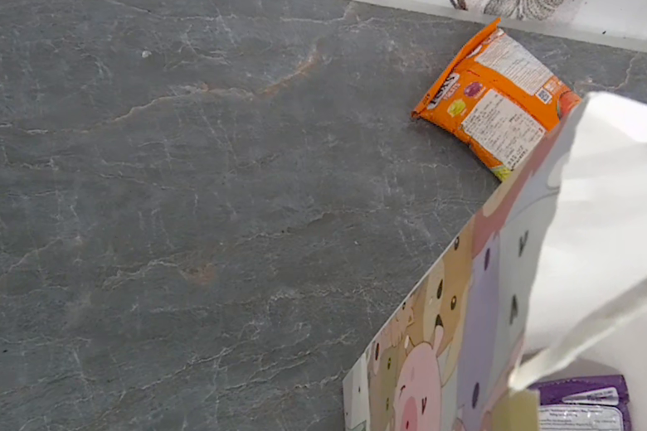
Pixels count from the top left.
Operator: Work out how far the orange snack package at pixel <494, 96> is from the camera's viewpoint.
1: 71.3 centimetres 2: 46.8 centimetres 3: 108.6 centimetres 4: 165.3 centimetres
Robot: 2
